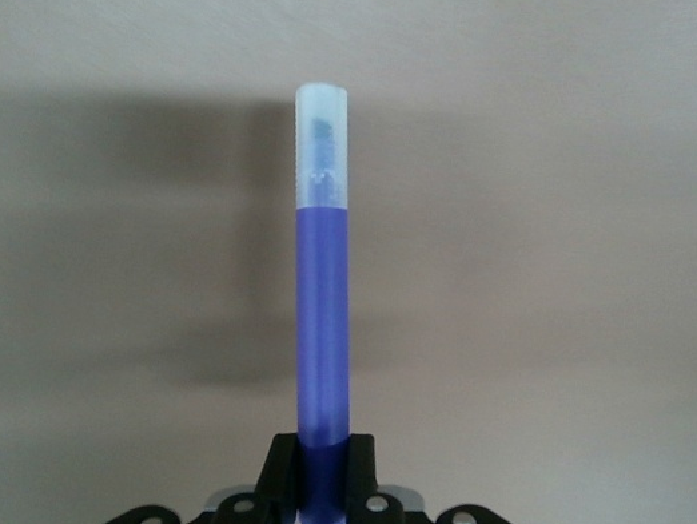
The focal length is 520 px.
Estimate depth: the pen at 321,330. 0.145 m
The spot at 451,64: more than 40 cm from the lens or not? no
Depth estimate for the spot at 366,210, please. 0.219 m
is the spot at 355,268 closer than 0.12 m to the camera no
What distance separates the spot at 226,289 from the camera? 0.221 m
